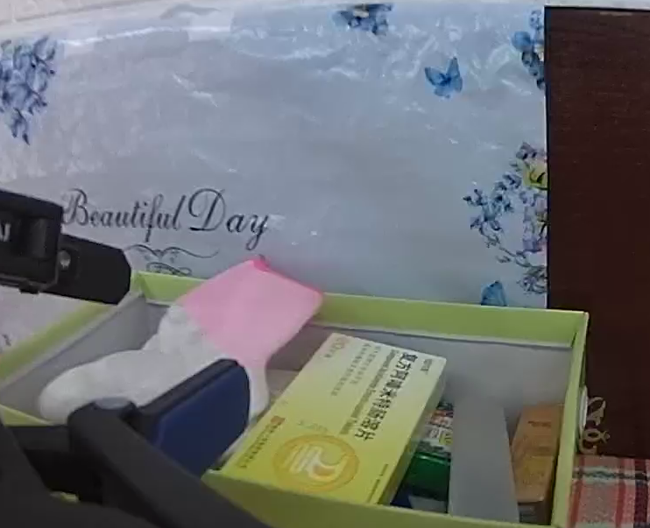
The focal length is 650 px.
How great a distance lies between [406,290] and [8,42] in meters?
0.35

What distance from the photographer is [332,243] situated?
36.0 centimetres

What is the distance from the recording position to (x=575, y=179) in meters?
0.30

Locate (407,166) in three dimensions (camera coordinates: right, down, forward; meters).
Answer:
(0.042, -0.050, 0.329)

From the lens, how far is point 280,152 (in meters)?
0.36

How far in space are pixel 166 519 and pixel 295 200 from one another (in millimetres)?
299

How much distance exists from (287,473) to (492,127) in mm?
188

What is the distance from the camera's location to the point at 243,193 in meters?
0.37

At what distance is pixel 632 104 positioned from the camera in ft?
0.91

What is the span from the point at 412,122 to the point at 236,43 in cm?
11.1

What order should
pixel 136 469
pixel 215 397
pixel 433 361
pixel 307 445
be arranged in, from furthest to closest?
pixel 433 361, pixel 307 445, pixel 215 397, pixel 136 469

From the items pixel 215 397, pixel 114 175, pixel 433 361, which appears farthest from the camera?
pixel 114 175

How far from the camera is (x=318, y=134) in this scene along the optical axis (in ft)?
1.13

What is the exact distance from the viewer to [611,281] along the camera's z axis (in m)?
0.31

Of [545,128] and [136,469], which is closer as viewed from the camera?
[136,469]

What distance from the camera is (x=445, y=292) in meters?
0.34

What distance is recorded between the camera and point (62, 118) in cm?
41.4

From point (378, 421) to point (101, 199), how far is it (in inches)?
9.71

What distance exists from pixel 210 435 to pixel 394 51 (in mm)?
247

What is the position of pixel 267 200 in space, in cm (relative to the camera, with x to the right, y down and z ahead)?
(-3.3, -3.5, 36.8)

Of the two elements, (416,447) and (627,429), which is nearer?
(416,447)

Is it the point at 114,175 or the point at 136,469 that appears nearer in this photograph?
the point at 136,469

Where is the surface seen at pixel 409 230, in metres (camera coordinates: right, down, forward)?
(0.044, -0.017, 0.340)
